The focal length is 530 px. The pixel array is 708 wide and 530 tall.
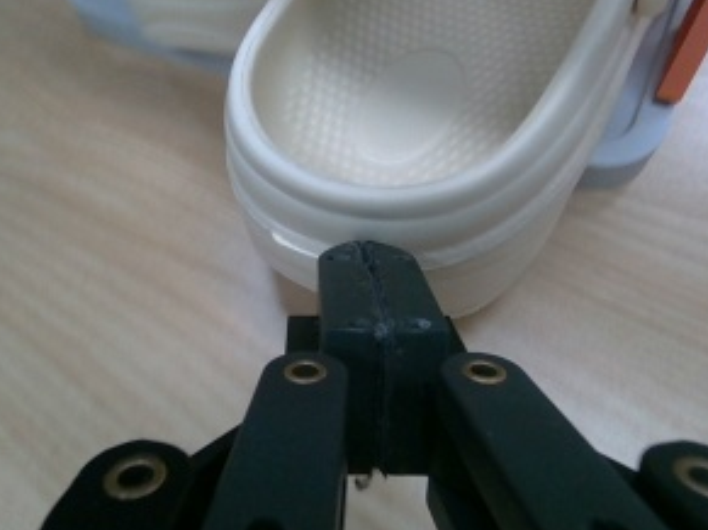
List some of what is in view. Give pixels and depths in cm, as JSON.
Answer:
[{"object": "cream clog", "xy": [439, 125], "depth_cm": 13.4}, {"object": "orange post", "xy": [701, 30], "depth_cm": 15.6}]

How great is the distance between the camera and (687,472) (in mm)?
59

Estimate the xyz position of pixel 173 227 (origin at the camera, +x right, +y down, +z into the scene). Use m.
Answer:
(-0.061, -0.013, 0.174)

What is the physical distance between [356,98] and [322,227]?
0.052 m

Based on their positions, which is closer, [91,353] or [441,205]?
[441,205]

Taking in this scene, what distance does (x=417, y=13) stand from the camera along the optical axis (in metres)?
0.135

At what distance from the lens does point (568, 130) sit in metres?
0.096

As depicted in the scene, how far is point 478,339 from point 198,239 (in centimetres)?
9.3

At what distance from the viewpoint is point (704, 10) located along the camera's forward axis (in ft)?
0.503

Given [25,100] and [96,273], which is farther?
[25,100]

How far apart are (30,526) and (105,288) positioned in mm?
70

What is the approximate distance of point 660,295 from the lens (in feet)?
0.506

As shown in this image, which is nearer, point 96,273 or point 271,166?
point 271,166

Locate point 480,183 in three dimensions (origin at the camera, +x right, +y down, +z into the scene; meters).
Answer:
(0.021, -0.014, 0.091)

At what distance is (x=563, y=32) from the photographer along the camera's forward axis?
136 mm

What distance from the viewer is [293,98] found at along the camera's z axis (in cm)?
12.3

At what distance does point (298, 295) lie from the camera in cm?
16.1

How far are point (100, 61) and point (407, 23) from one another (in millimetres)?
144
